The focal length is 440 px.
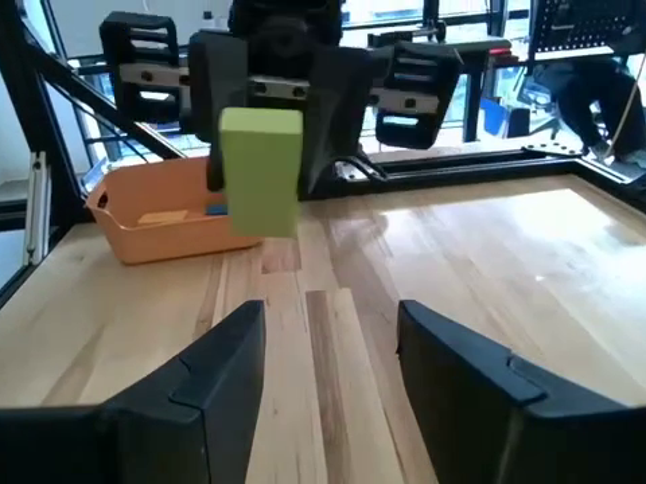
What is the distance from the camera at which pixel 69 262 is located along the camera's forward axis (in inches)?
19.70

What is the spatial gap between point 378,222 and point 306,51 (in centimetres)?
34.4

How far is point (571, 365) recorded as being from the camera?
1.086 feet

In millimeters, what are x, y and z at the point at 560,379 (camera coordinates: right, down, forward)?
(36, 21, 68)

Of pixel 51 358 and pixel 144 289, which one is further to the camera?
pixel 144 289

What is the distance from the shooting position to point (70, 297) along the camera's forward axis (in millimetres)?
436

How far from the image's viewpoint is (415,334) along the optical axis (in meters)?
0.092

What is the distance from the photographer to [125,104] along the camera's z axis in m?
0.232

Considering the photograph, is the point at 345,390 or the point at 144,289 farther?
the point at 144,289

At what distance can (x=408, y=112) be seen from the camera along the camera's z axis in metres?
0.238

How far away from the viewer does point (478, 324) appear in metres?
0.375

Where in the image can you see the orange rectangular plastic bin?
(159, 214)

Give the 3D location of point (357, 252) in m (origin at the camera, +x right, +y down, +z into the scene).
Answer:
(0.037, 0.011, 0.489)

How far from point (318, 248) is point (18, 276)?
34.7 cm

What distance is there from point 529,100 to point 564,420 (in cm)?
331.3

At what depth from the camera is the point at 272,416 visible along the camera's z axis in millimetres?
300

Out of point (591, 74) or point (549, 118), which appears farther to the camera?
point (549, 118)

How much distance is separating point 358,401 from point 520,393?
0.263m
